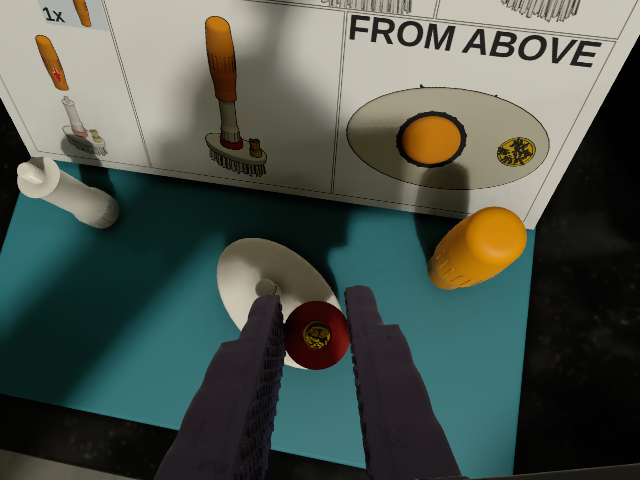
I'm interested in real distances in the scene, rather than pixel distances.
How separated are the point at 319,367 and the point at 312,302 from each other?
27 millimetres

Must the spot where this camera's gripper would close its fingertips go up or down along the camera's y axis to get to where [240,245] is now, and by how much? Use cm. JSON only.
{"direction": "up", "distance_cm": 3.0}

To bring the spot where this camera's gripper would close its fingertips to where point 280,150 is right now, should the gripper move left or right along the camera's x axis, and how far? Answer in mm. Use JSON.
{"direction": "left", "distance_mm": 21}

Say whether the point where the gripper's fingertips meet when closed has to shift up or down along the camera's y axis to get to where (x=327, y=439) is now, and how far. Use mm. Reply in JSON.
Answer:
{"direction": "down", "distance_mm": 80}

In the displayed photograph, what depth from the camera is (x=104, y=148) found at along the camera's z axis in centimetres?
29.7

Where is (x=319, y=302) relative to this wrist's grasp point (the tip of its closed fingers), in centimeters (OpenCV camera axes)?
(0.2, -0.7, -0.4)

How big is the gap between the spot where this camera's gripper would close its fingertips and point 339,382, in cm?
9.0

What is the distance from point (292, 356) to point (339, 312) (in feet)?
0.087

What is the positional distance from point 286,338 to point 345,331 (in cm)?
2.5

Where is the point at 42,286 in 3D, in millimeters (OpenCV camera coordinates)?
(-173, 29, 300)

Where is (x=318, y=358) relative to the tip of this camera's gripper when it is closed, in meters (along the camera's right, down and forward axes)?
(0.001, 0.016, -0.009)

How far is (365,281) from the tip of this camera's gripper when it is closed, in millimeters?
90

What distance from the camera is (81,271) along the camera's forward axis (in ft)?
0.988

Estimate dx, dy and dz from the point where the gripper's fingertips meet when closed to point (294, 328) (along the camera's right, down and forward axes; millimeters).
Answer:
(-9, 4, -6)

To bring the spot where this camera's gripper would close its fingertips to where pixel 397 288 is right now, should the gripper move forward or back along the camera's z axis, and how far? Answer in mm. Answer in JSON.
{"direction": "forward", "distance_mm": 83}

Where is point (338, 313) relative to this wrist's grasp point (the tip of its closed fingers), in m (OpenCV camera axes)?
(0.010, -0.002, -0.005)

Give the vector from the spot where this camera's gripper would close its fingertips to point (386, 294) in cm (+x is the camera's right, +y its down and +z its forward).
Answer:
(4.2, 0.0, 8.3)

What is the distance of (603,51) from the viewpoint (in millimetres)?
206

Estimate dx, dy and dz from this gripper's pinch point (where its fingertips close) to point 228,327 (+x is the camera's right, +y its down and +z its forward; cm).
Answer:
(-5.3, 2.0, 8.4)

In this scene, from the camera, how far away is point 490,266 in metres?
0.197
